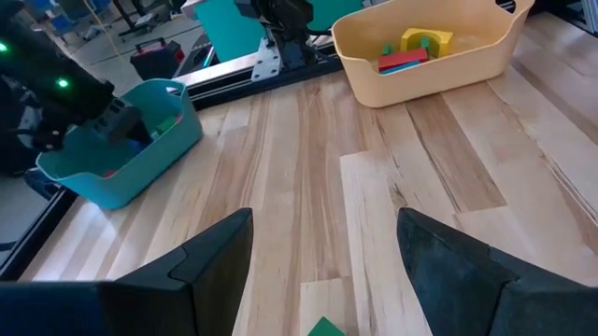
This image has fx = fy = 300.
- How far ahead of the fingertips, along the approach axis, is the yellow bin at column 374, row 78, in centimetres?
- 26.4 centimetres in the pointing direction.
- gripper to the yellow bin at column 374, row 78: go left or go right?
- That's right.
